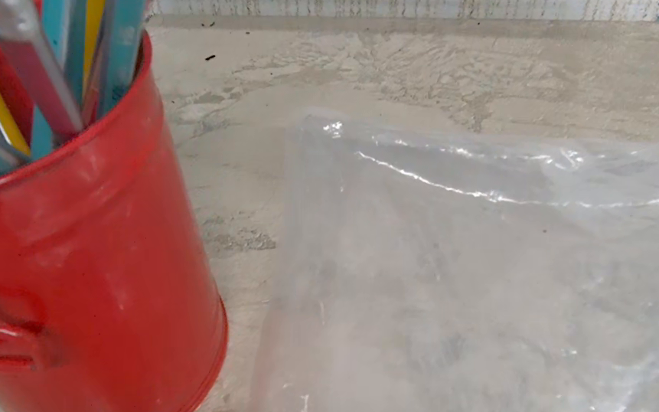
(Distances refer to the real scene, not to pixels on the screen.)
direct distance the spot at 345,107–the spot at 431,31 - 4.4 in
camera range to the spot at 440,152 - 11.7 in
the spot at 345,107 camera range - 13.2 in
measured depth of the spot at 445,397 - 7.5 in
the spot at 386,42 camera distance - 15.4 in
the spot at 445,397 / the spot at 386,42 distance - 10.6 in
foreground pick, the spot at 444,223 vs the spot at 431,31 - The spot at 444,223
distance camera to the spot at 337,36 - 15.8 in
